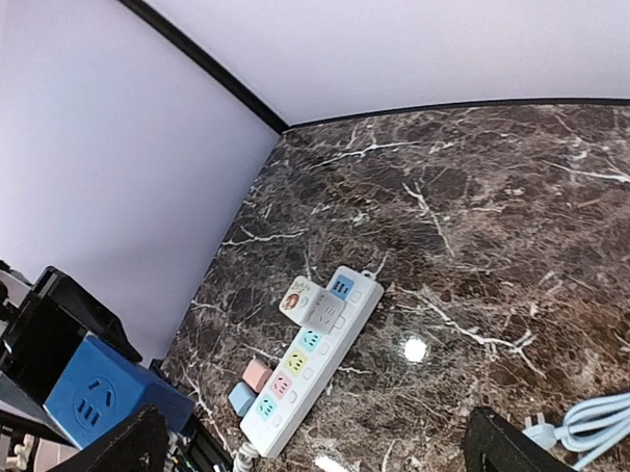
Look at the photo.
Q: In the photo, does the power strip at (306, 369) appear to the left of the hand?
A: yes
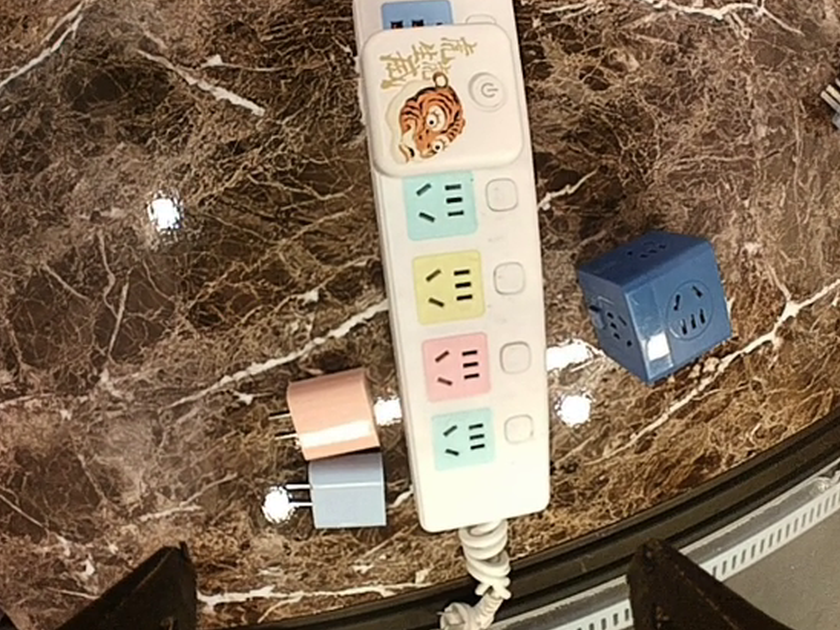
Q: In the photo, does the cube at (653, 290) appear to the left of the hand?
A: no
